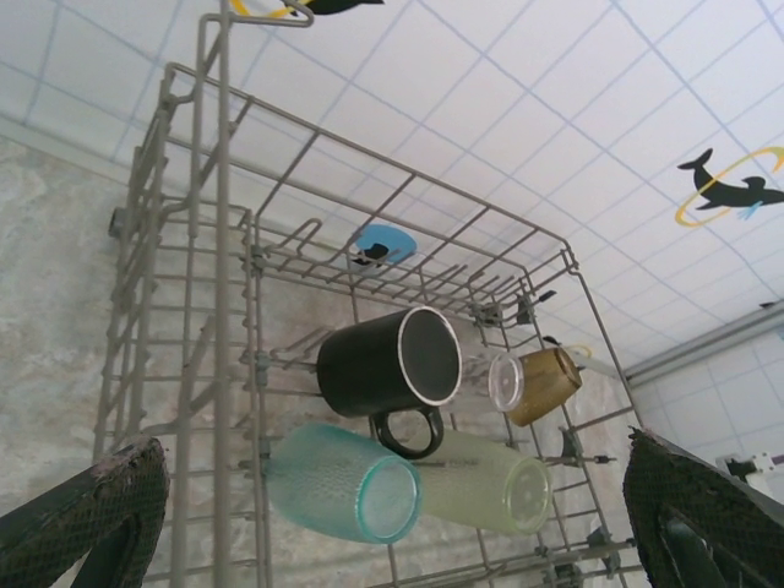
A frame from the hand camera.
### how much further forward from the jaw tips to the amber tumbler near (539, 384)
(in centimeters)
Still 33.6 centimeters.

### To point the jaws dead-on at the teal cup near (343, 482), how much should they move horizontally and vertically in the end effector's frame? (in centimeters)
To center the teal cup near (343, 482) on the tool axis, the gripper moves 3.1 centimeters to the left and 16.8 centimeters down.

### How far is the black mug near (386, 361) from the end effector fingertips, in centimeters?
approx 26.1 centimeters

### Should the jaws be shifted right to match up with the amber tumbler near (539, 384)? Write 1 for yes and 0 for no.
1

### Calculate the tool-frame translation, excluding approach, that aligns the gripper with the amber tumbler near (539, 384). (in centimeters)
You'd move 15.4 centimeters to the right and 24.1 centimeters down.

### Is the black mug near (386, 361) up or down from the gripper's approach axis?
For pointing at the black mug near (386, 361), the required vertical shift in the tool frame is down.

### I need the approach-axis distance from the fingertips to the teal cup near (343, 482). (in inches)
The teal cup near (343, 482): 5.6 inches.

